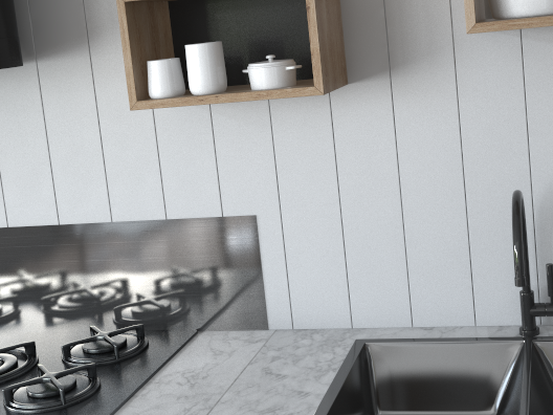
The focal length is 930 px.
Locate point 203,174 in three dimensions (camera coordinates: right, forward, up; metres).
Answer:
(-0.18, 2.34, 0.08)

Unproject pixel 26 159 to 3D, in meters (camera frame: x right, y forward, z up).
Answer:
(-0.66, 2.47, 0.13)

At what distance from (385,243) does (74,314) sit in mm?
873

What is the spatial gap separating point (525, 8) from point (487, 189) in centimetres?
49

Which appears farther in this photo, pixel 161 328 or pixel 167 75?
pixel 161 328

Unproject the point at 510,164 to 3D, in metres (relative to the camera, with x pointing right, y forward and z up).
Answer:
(0.54, 2.11, 0.10)

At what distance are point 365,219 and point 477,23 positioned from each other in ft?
2.04

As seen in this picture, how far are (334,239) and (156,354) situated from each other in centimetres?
51

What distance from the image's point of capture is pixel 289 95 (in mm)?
1974

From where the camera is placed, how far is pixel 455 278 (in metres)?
2.21

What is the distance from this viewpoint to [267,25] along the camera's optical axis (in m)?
2.20

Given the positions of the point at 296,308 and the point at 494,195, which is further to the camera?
the point at 296,308

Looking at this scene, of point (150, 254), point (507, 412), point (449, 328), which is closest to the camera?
point (507, 412)

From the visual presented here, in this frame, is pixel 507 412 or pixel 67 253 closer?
pixel 507 412

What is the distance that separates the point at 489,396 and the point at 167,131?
101cm

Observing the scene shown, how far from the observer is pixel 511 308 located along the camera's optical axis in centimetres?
219

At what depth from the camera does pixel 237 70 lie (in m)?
2.25

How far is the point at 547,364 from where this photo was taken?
2067 mm

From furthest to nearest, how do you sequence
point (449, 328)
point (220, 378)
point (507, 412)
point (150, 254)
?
1. point (150, 254)
2. point (449, 328)
3. point (220, 378)
4. point (507, 412)

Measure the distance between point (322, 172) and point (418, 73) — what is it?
336mm

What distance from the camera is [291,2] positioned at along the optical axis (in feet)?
7.13

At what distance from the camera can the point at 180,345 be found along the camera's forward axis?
7.63 ft

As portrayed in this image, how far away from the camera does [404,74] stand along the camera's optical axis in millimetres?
2137
